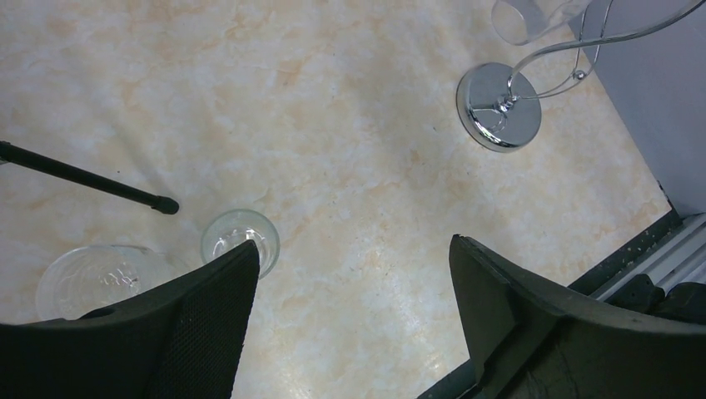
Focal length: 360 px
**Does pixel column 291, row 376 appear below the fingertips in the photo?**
yes

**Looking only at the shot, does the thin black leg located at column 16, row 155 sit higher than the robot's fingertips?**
yes

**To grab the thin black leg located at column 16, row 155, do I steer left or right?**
left

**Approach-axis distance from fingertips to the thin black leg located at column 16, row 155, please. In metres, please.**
0.114

